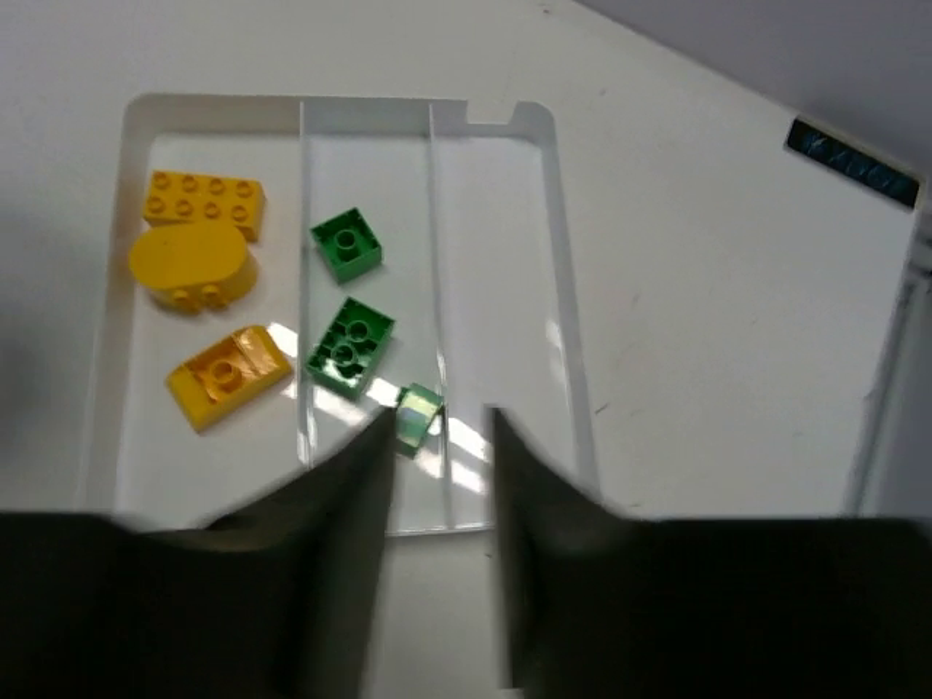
Turning the picture a quarter turn counterclockwise, is the square brick @ 347,243 then above or below the rectangular studded brick @ 204,203?
Answer:
Above.
Of right or left, which half of the picture contains the rectangular studded brick @ 204,203?
Answer:
Left.
If pixels are streamed from the bottom row upward, does the sloped brick @ 227,374 arrive before the rectangular studded brick @ 204,203?
Answer:
Yes.
